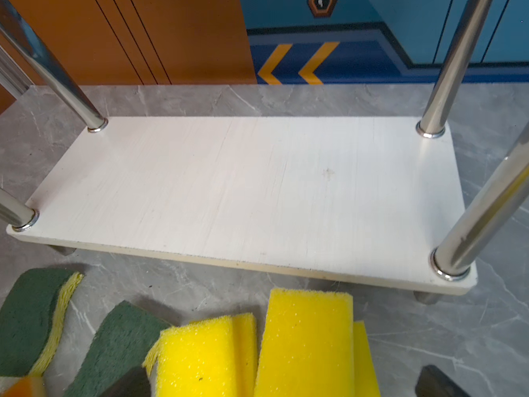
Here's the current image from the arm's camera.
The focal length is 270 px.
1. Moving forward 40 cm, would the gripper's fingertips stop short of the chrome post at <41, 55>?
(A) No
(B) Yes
(A)
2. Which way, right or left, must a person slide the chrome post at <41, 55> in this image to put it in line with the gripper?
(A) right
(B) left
(A)
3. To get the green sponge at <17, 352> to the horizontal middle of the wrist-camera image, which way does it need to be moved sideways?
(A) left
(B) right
(B)
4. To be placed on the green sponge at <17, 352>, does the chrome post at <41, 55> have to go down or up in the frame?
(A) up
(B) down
(B)
